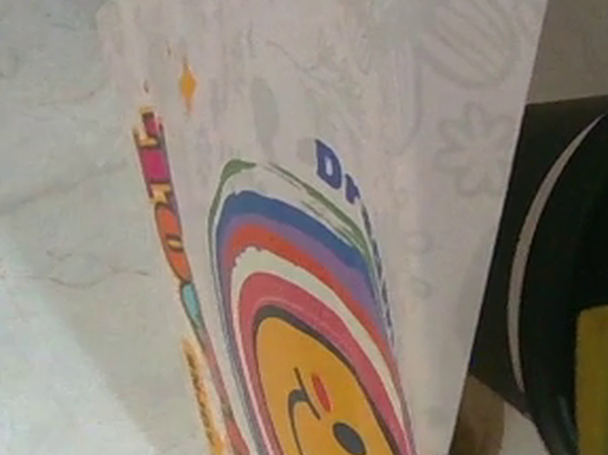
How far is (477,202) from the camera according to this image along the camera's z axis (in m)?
0.084

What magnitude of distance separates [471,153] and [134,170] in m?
0.243

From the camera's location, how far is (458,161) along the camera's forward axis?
0.086m

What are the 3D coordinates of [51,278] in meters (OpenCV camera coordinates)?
(-0.087, 0.018, 0.308)

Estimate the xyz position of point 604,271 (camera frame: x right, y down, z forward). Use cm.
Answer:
(5.0, 0.7, 13.2)

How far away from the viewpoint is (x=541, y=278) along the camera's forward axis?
135mm

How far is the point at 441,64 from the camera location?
0.088m

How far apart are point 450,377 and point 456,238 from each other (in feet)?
0.048

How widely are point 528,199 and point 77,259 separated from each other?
20.6 cm

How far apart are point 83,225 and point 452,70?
24.3 centimetres

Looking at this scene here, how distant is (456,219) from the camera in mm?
86

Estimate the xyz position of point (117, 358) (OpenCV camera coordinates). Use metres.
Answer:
(-0.067, 0.048, 0.319)

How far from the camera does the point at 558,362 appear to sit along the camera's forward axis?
132 millimetres

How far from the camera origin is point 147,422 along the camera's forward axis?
0.325 meters

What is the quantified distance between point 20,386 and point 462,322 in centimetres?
25.4

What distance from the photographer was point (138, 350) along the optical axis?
32.1cm

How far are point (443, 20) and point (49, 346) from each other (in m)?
0.254

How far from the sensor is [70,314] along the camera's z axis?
31.2 cm
